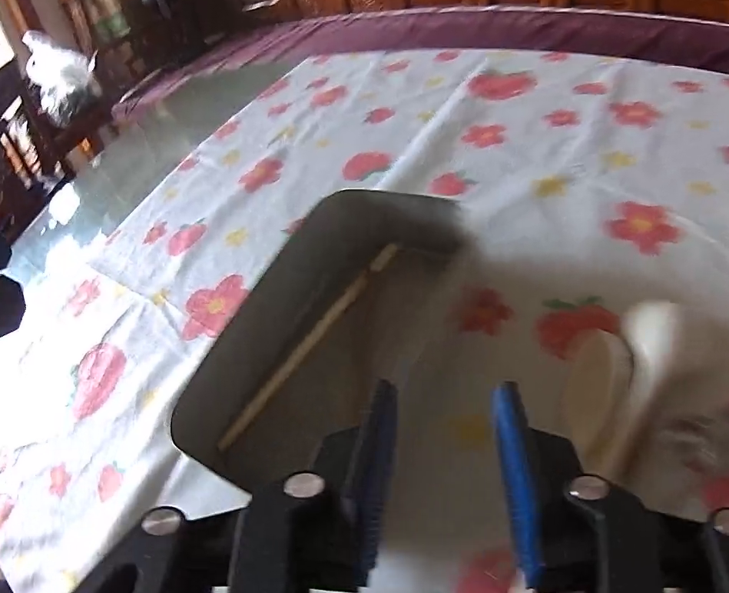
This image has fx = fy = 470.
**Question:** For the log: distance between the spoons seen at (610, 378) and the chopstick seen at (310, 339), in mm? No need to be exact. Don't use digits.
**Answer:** One hundred ninety-three millimetres.

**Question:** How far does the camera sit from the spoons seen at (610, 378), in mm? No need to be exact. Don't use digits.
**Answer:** Two hundred twenty-seven millimetres.

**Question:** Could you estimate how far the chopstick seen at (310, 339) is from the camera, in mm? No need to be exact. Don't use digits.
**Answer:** Three hundred twenty-one millimetres.

